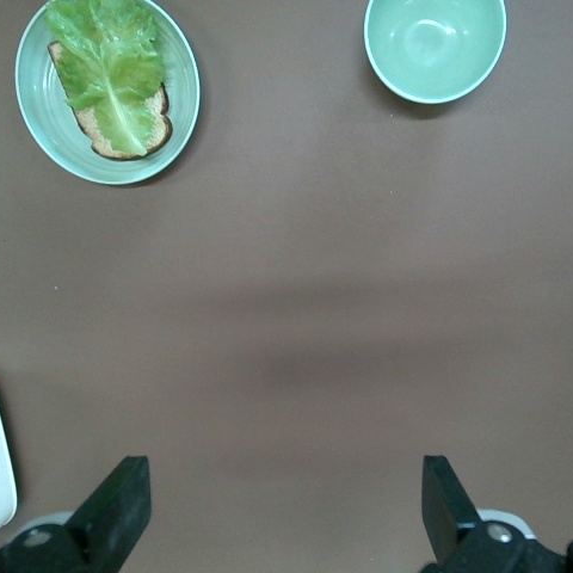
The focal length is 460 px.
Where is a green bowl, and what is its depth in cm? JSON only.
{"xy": [435, 45], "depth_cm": 48.4}
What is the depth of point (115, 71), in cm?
47.8
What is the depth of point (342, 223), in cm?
53.1
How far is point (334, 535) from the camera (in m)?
0.61
